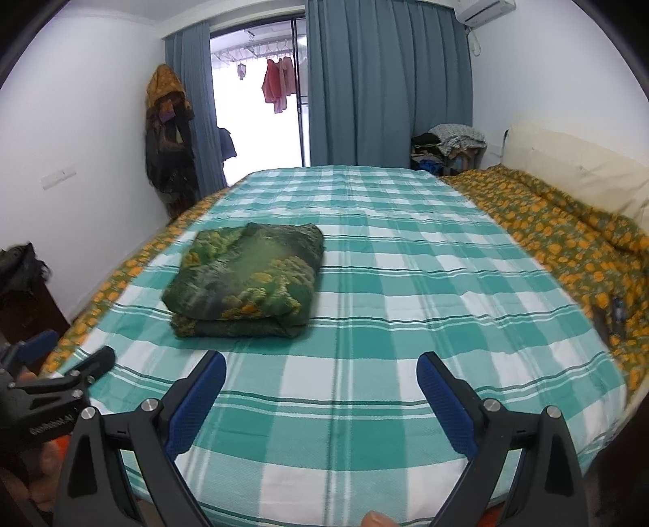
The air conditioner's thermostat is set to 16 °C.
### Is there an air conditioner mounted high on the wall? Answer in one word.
Yes

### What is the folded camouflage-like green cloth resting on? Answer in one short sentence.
It is resting on the checked cloth spread over the bed.

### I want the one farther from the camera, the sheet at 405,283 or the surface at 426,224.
The surface at 426,224

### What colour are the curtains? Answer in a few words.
Greyish blue

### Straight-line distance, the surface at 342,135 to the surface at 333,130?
0.099 meters

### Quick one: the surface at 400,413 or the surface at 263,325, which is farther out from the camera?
The surface at 263,325

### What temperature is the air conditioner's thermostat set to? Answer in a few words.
16 °C

